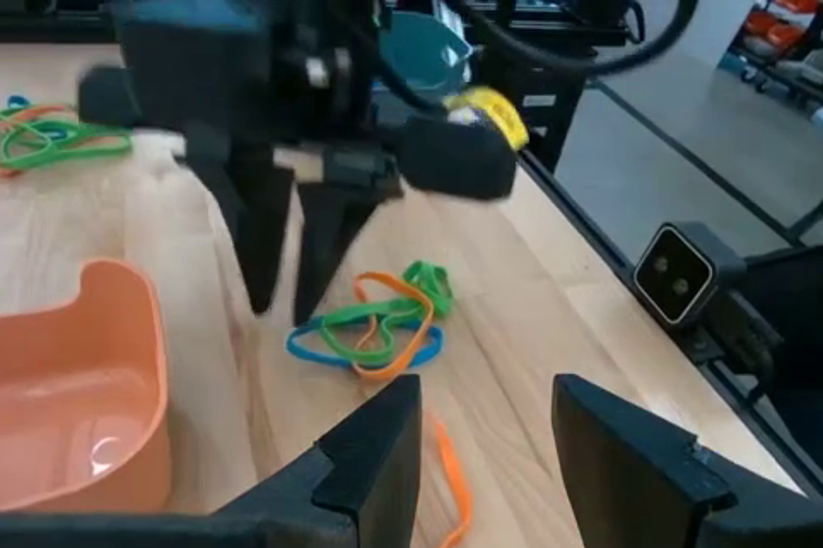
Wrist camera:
Prompt: camera view, up or down, to get the fingers pointed at the teal basket located at (427, 53)
Response: up

